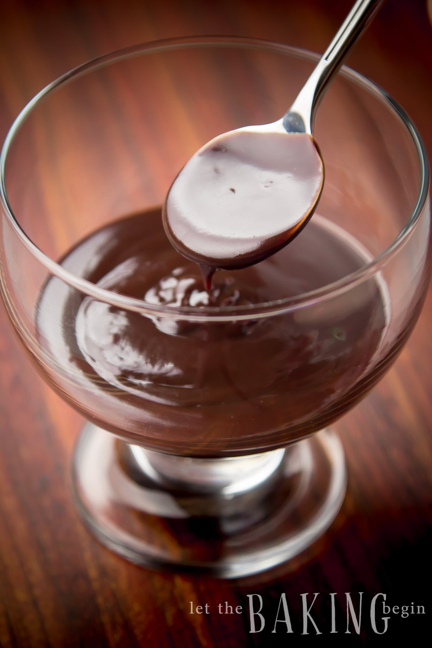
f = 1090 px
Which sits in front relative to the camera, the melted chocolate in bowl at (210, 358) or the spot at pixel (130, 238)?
the melted chocolate in bowl at (210, 358)
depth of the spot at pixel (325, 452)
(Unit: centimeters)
28.6 cm
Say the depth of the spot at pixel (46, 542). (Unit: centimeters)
26.3 cm
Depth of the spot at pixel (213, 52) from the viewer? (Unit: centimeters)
28.3 cm
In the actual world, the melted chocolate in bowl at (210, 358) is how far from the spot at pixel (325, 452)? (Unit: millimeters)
67 mm
